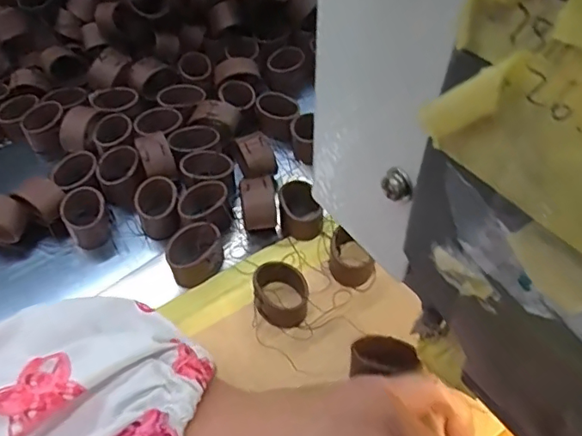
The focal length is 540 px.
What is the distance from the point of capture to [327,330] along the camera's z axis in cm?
27.2

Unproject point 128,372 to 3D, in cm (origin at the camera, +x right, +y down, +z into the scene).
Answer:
(-6.0, 5.7, 19.9)

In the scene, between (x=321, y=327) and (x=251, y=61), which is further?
(x=251, y=61)

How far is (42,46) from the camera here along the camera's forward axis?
0.398 meters

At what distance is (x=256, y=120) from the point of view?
14.12 inches

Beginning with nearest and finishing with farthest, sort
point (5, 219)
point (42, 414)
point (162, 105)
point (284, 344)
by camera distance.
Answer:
1. point (42, 414)
2. point (284, 344)
3. point (5, 219)
4. point (162, 105)

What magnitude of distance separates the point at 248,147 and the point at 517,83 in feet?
0.836

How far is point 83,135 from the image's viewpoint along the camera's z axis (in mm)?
348

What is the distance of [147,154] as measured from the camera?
12.72 inches

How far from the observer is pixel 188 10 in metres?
0.393

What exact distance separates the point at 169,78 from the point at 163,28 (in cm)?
4.1

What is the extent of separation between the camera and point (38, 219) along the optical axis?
1.007 feet

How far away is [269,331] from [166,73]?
20.8 cm

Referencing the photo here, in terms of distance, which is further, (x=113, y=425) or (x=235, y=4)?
(x=235, y=4)

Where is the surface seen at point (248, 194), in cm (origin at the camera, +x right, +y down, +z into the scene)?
(-2.3, -1.3, 29.8)

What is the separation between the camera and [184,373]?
207 millimetres

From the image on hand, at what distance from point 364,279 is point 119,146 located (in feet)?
0.564

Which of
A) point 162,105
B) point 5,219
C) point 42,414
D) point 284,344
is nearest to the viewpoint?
point 42,414

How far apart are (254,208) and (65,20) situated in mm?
230

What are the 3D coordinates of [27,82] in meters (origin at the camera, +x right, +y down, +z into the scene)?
(-0.190, -0.098, 0.389)

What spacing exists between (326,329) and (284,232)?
2.41 inches

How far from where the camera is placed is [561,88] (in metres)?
0.073
